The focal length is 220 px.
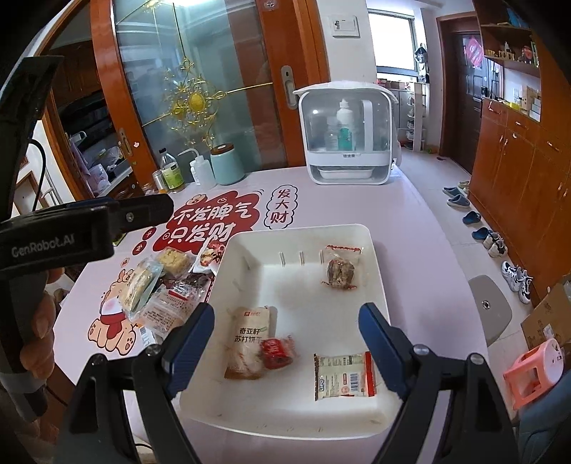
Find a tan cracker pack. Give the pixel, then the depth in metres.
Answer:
(249, 342), 0.303 metres

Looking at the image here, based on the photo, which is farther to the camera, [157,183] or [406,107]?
[406,107]

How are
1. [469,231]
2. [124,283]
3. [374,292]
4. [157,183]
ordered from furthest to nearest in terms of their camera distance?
1. [469,231]
2. [157,183]
3. [124,283]
4. [374,292]

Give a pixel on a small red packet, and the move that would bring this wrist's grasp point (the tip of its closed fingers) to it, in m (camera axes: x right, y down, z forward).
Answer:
(276, 353), offset (-0.013, 0.104, 0.132)

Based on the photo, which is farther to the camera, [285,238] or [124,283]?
[124,283]

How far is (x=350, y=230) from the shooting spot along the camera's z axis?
14.02 inches

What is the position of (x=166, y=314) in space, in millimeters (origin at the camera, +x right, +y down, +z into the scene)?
(-210, 120, 328)

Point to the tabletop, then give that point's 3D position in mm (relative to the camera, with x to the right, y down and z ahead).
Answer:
[410,221], at (294, -57, 455)

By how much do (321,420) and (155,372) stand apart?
0.826 feet

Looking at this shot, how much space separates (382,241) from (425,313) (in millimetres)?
183

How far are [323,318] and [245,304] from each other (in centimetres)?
13.6

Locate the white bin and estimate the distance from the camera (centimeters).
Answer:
[371,250], 31.6 centimeters

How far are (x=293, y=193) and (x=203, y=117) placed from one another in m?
0.473

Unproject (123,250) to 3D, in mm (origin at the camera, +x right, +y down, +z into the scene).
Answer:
(-544, 14, 582)

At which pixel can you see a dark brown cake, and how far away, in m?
(340, 271), 0.356 m

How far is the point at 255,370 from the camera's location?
270 millimetres

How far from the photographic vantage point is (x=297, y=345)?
30.3cm

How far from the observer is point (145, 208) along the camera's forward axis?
9.9 centimetres

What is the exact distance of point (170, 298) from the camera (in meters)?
0.355

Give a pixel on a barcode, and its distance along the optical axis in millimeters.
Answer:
(354, 382), 241 millimeters

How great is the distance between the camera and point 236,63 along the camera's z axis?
539 millimetres

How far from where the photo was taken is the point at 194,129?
71.8 centimetres

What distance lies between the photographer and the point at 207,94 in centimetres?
61.6
